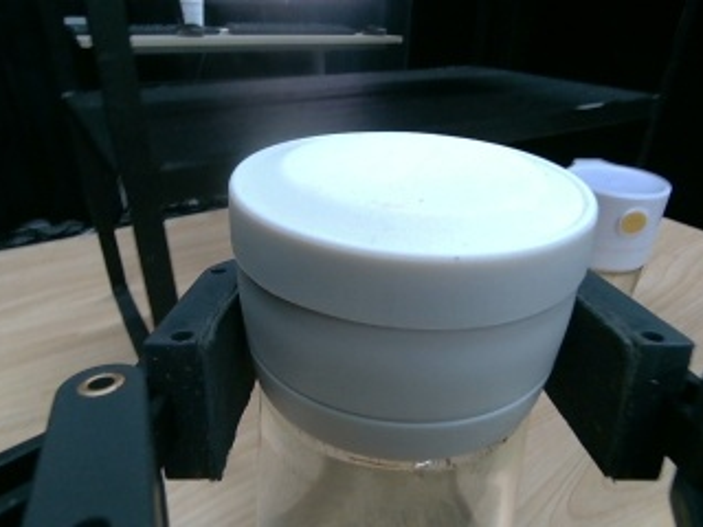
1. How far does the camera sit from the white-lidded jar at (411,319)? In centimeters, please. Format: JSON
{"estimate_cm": 5.9}
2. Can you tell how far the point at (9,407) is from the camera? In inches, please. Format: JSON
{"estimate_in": 9.8}
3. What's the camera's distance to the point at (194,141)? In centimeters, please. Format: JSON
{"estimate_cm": 19.3}
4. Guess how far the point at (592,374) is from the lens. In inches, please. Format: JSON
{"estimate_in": 3.1}
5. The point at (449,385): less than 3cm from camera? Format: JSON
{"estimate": false}
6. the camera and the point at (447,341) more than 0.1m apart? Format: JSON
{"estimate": false}
